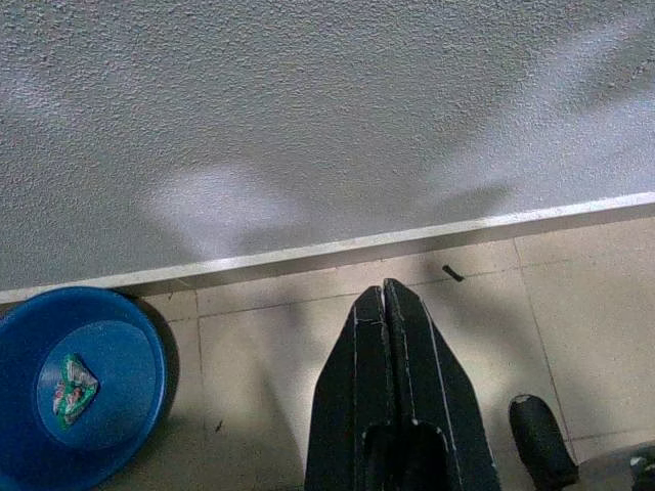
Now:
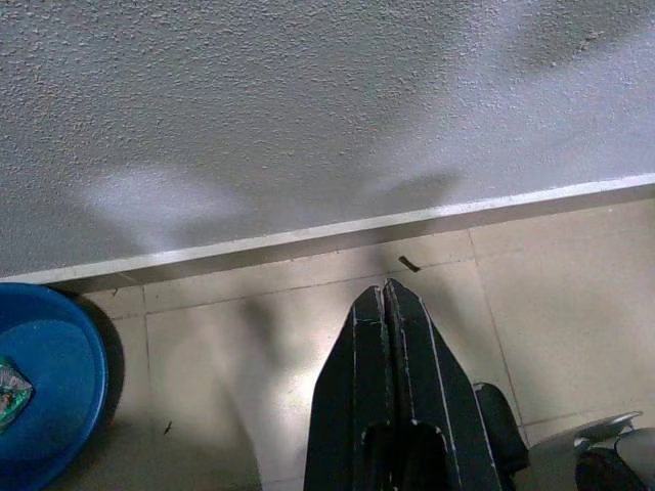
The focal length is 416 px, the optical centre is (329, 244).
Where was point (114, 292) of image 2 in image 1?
[169, 295]
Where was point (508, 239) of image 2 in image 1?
[555, 250]
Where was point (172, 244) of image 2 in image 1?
[226, 253]
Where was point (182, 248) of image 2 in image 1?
[235, 256]
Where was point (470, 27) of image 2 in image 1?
[529, 55]
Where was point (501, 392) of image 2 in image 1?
[547, 405]
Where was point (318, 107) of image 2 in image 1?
[376, 131]
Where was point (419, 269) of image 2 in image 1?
[462, 278]
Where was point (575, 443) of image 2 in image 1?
[631, 462]
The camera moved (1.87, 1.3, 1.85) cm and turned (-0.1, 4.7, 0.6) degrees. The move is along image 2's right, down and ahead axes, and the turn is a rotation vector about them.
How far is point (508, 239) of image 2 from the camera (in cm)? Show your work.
Same point in image 1: (555, 250)
Lens distortion: small
Without the rotation = (555, 250) rotated by (0.1, -4.7, -0.6) degrees = (513, 247)
Parallax in y = 247 − 239 = 8 px, too small to triangulate
Depth by eye ≈ 77.6 cm
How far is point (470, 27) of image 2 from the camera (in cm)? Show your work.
Same point in image 1: (529, 55)
Lens distortion: small
Without the rotation = (529, 55) rotated by (0.1, -4.7, -0.6) degrees = (487, 59)
Parallax in y = 59 − 27 = 32 px
Pixels from centre = 59 − 244 = -185 px
Depth = (focal length × move down − pixels from centre × move ahead) / parallax = (416 × 1.3 − (-185) × 1.85) / 32 = (540.8 − (-342.25)) / 32 = 883.05 / 32 = 27.6 cm
